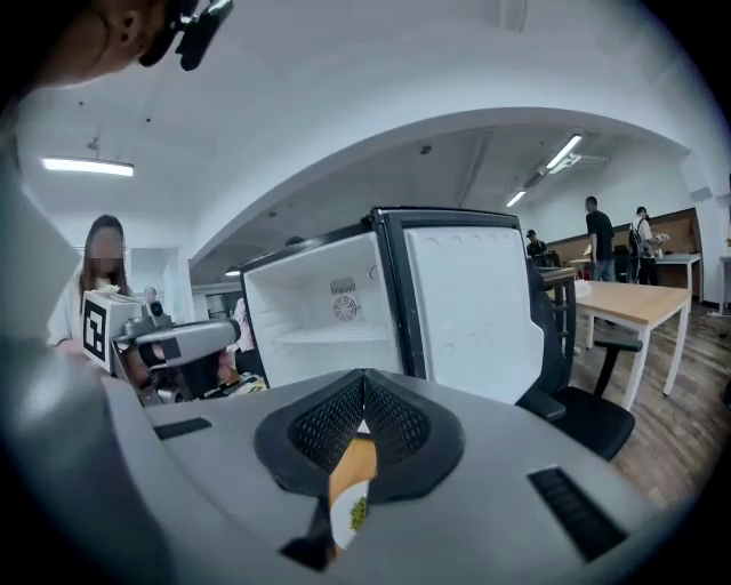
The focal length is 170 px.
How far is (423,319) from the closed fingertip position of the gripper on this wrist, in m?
0.160

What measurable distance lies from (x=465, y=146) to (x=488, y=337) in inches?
126.13

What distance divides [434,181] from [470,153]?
883mm

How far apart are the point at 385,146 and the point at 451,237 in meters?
1.360

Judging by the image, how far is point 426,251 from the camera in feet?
0.803

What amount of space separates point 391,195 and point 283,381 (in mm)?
3714

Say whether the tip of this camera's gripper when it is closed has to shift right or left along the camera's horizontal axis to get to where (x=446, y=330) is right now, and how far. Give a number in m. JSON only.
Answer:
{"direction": "right", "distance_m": 0.135}

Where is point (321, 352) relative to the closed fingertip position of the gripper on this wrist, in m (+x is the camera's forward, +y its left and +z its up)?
(0.498, 0.154, -0.184)

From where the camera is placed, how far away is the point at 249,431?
0.038 metres

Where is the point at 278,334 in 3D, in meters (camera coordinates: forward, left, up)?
(0.481, 0.263, -0.139)

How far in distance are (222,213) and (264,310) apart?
234.5cm

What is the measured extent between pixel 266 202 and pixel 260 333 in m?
1.742

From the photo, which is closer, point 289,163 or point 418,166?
point 289,163

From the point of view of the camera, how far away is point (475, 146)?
2019 mm

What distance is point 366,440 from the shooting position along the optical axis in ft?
1.156

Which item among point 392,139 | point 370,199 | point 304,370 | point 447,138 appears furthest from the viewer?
point 370,199

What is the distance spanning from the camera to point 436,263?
0.253 metres

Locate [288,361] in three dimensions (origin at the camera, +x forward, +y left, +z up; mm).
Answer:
(501, 245, -235)

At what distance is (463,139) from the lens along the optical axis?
189.8 cm

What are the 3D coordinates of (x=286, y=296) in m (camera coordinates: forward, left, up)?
(0.533, 0.257, -0.027)

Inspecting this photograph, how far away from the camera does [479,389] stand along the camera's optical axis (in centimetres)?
26.1

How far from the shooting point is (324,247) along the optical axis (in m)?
0.320

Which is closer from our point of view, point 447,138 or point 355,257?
point 355,257

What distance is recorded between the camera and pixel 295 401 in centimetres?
6.4

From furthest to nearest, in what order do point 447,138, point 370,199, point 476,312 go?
1. point 370,199
2. point 447,138
3. point 476,312

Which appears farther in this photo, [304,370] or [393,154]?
[393,154]

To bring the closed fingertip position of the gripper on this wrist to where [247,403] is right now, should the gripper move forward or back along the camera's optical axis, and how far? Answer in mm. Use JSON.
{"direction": "back", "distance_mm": 54}
